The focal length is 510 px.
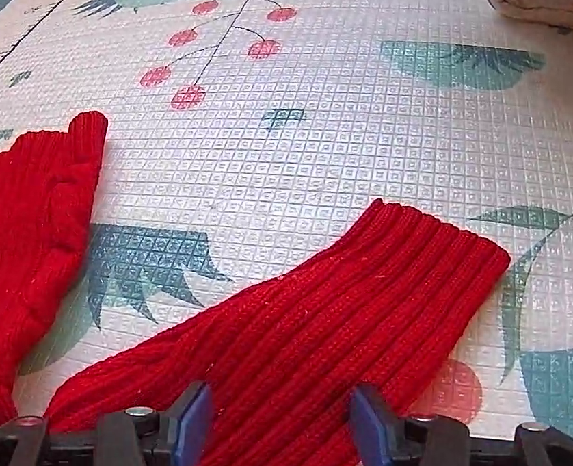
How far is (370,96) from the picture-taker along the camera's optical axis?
283 millimetres

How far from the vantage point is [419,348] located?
0.530ft

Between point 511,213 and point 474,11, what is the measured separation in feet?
0.646

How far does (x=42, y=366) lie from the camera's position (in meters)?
0.207

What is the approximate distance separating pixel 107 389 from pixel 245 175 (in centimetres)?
13.4

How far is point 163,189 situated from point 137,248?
39 millimetres

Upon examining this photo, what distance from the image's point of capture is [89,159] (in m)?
0.272

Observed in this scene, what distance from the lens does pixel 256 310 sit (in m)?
0.169

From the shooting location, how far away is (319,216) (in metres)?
0.233

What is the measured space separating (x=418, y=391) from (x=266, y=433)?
0.050m

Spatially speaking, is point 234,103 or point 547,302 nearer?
point 547,302

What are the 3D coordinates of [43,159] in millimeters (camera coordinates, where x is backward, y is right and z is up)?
(-279, -145, 46)

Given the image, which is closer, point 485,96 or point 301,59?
point 485,96

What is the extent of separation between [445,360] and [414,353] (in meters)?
0.024

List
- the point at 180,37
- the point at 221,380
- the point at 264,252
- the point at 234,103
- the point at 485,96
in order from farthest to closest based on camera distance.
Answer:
1. the point at 180,37
2. the point at 234,103
3. the point at 485,96
4. the point at 264,252
5. the point at 221,380

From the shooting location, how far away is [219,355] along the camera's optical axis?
16.2 cm

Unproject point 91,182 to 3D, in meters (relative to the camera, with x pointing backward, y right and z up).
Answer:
(-0.262, -0.105, 0.029)

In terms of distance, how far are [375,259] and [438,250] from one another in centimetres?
2.8

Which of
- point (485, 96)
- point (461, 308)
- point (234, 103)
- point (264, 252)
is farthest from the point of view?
point (234, 103)

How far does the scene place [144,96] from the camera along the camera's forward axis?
328mm

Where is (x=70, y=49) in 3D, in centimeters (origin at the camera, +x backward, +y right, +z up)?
(-40.8, -19.2, 16.8)

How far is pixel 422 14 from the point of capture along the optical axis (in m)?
0.337

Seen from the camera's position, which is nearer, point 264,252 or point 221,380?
point 221,380
